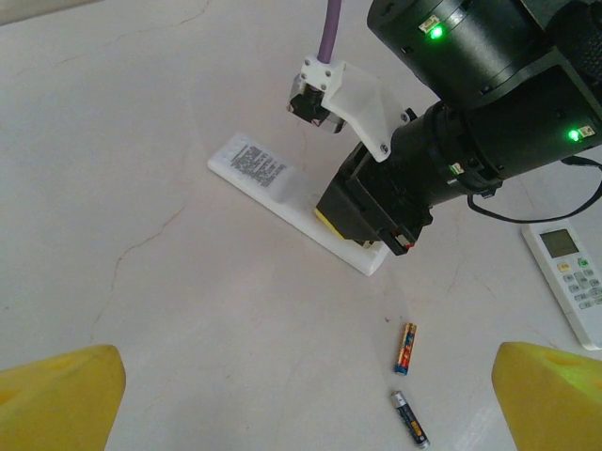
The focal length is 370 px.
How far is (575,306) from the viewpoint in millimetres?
343

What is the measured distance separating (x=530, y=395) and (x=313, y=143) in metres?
0.332

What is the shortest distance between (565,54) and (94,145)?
0.352 metres

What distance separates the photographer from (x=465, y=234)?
0.373 meters

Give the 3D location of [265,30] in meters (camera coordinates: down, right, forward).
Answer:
(-0.238, -0.044, 0.449)

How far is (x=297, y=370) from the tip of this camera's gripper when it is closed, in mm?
208

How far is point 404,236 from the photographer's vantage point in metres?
0.240

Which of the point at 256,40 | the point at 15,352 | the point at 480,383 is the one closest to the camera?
the point at 15,352

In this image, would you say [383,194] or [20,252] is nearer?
[383,194]

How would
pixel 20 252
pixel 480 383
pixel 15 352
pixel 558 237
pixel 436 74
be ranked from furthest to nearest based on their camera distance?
pixel 558 237 > pixel 480 383 > pixel 20 252 > pixel 15 352 > pixel 436 74

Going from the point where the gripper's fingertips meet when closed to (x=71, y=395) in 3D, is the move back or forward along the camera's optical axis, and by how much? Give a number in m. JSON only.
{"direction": "back", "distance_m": 0.019}

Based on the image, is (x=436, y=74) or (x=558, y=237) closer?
(x=436, y=74)

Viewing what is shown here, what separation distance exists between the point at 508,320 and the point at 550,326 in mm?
45

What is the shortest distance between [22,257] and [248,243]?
17.5cm

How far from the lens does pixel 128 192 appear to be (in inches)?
12.73

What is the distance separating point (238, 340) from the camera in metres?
0.288

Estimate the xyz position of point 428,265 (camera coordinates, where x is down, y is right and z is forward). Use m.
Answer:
(0.038, 0.120, 0.349)

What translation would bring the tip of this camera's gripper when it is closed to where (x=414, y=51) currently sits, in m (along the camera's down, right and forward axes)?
(-0.110, 0.047, 0.066)

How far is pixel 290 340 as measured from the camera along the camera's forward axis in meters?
0.295

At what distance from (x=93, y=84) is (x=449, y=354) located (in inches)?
16.60

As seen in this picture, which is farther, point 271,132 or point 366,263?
point 271,132

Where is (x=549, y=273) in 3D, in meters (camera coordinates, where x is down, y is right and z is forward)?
(0.048, 0.243, 0.359)

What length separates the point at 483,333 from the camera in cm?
33.0

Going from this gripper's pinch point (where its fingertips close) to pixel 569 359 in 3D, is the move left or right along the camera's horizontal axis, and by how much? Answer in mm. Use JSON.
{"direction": "right", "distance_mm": 56}

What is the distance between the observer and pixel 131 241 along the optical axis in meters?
0.305

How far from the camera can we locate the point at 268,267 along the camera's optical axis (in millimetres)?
318

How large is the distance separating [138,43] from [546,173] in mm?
488
